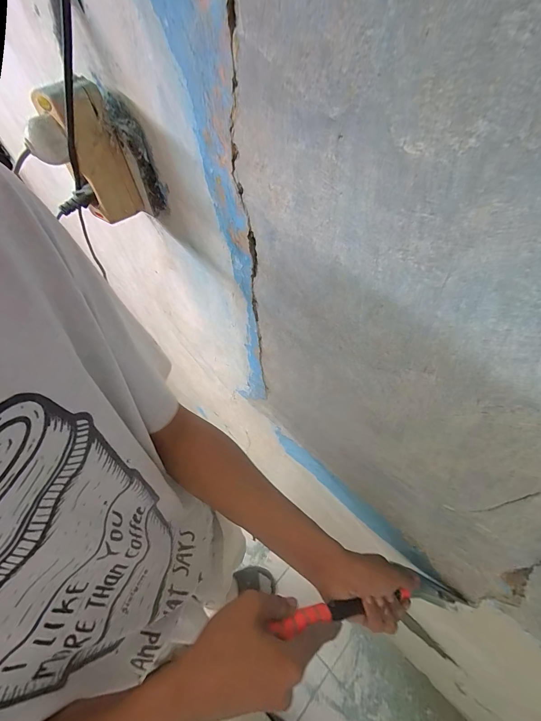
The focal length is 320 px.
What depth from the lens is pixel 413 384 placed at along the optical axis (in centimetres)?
24.5

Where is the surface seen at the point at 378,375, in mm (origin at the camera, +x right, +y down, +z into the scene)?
(90, 12, 268)

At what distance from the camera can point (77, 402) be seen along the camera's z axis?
239 mm

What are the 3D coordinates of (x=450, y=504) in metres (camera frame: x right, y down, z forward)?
(0.175, 0.140, 0.313)

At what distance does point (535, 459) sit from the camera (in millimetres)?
209

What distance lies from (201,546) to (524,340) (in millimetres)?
419

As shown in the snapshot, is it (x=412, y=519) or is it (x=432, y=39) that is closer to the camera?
(x=432, y=39)

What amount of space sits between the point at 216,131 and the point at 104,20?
12.2 cm

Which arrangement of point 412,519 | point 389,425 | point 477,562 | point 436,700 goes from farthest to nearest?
point 436,700 → point 412,519 → point 477,562 → point 389,425

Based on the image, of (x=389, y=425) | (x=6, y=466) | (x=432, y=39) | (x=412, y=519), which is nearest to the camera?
(x=432, y=39)

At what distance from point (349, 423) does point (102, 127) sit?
36.8cm

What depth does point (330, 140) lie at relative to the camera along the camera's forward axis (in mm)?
171

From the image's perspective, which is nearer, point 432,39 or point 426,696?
point 432,39

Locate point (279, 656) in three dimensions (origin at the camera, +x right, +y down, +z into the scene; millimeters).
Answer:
(8, 249, 271)

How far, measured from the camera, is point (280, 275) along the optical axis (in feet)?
0.915

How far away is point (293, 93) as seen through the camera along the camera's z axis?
0.170m

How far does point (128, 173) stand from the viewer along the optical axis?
1.035 feet

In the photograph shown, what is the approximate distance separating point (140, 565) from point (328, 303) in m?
0.328

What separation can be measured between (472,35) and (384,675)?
1490 millimetres

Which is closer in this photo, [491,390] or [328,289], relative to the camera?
[491,390]

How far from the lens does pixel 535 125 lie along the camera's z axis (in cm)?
11.6

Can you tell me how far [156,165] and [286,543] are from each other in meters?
0.432

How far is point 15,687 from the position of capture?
0.241 metres
